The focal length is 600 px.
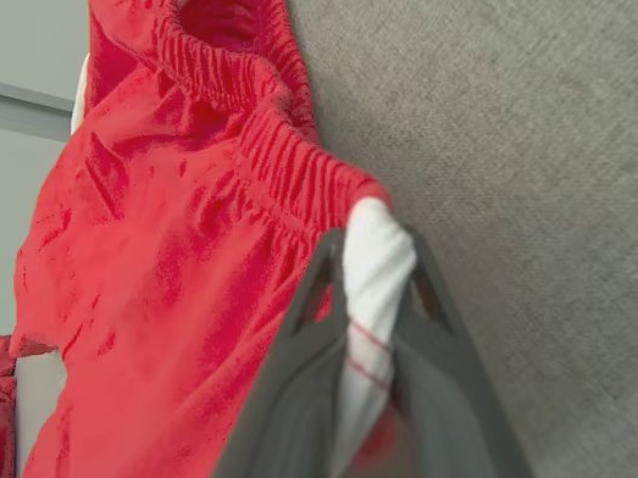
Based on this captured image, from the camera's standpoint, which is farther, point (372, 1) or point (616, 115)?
point (372, 1)

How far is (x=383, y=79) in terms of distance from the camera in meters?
0.148

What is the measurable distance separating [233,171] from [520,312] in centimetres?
8.5

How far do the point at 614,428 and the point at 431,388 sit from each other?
0.055m

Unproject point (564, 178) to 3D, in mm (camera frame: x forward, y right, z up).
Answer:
(110, 46, 11)

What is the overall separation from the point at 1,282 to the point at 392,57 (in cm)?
97.6

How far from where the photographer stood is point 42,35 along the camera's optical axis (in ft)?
2.255

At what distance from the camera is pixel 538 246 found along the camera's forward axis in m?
0.114

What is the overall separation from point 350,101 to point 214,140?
0.046 m

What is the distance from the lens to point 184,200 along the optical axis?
17.2 cm

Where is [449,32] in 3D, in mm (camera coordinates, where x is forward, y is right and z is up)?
(131, 30, 47)

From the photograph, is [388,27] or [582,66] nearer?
[582,66]

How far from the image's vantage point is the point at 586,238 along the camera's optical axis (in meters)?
0.107

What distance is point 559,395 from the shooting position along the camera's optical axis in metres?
0.113

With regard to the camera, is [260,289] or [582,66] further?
[260,289]

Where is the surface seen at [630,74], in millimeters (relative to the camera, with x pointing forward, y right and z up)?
(100, 54, 28)

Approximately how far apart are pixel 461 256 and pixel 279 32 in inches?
3.62

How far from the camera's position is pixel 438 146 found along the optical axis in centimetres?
13.3

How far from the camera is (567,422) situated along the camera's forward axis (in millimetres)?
112

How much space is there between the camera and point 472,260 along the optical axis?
0.126 meters
